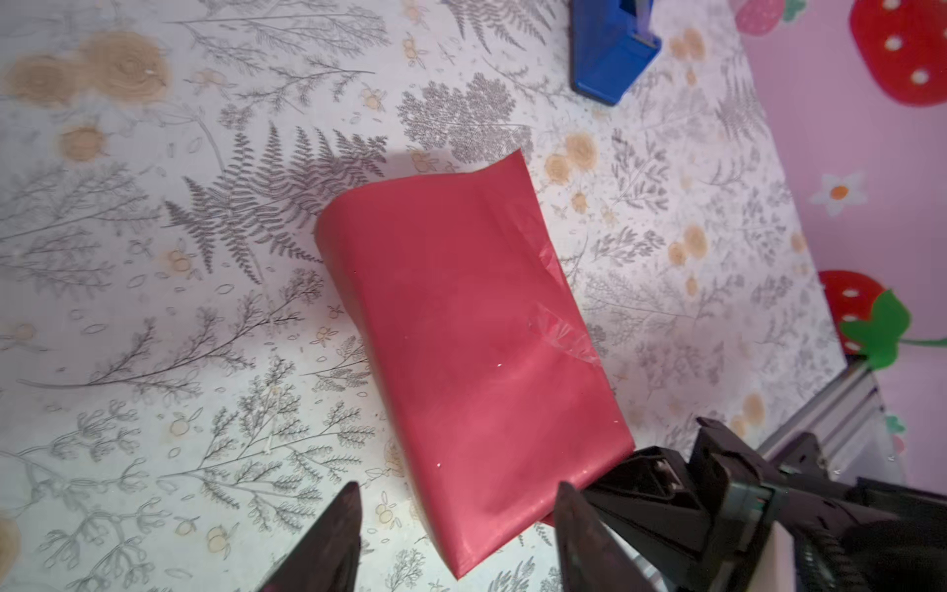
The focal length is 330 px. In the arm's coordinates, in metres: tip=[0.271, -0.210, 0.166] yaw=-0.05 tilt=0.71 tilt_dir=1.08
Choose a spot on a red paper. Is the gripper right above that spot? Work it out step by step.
Red paper: pixel (435, 247)
Going straight down, the gripper lands at: (399, 441)
Gap right in the picture: about 0.016 m
Gap up in the picture: about 0.099 m
Picture right, in the arm's axes = (cos(yaw), sin(yaw)) = (cos(-0.05), sin(-0.05)) = (0.999, -0.050)
Picture up, in the arm's axes = (-sin(yaw), cos(yaw)) = (0.050, 0.999)
Move = gap right * picture right + gap up * picture up = 0.016 * (0.999, -0.050) + 0.099 * (0.050, 0.999) = (0.021, 0.098) m
Goal = tip + move = (0.271, -0.210) + (0.021, 0.098) = (0.292, -0.112) m
Distance to move = sqrt(0.021^2 + 0.098^2) = 0.100 m
Lined up (within 0.02 m)? 0.100 >= 0.02, so no
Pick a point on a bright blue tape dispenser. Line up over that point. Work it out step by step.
Bright blue tape dispenser: pixel (616, 46)
Going straight down, the gripper lands at: (399, 441)
Gap right in the picture: about 0.198 m
Gap up in the picture: about 0.313 m
Picture right, in the arm's axes = (cos(yaw), sin(yaw)) = (cos(-0.05), sin(-0.05)) = (0.999, -0.050)
Picture up, in the arm's axes = (-sin(yaw), cos(yaw)) = (0.050, 0.999)
Move = gap right * picture right + gap up * picture up = 0.198 * (0.999, -0.050) + 0.313 * (0.050, 0.999) = (0.213, 0.303) m
Goal = tip + move = (0.271, -0.210) + (0.213, 0.303) = (0.484, 0.093) m
Distance to move = sqrt(0.213^2 + 0.303^2) = 0.370 m
Lined up before moving (within 0.02 m)? 0.370 >= 0.02, so no
